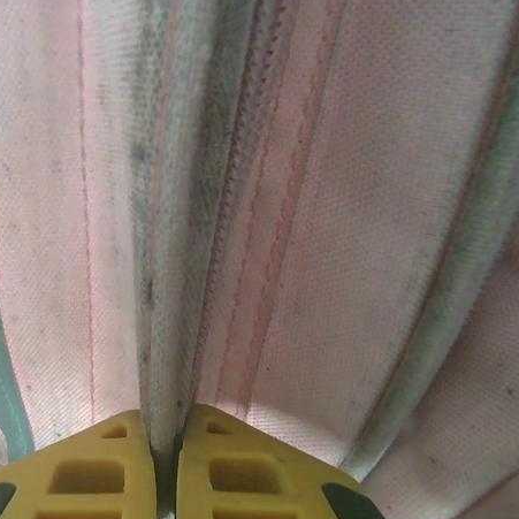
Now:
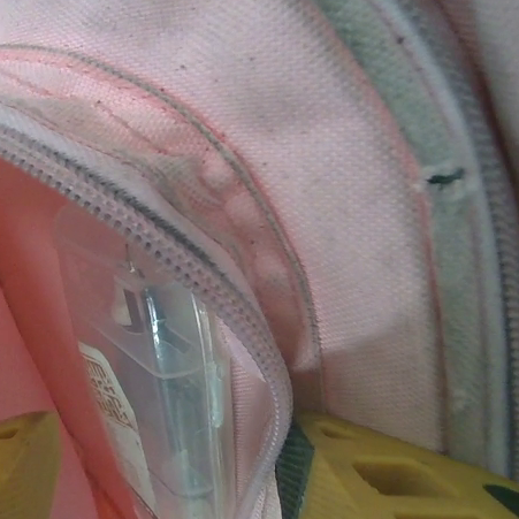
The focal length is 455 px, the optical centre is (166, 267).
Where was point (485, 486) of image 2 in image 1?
on the gripper
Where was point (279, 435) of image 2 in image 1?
moved
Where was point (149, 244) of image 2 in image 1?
moved
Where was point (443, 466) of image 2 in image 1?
on the gripper
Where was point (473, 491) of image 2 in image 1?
on the gripper
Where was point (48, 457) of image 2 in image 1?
on the gripper
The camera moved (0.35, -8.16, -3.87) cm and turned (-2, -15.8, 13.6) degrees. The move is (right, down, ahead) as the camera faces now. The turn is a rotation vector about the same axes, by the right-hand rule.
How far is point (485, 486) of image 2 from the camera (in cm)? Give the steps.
In image 1: it moves with the camera, so can't triangulate
Estimated depth ≈ 6.2 cm
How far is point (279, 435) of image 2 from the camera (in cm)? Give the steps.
In image 1: it moved, so can't triangulate
Estimated depth ≈ 8.3 cm
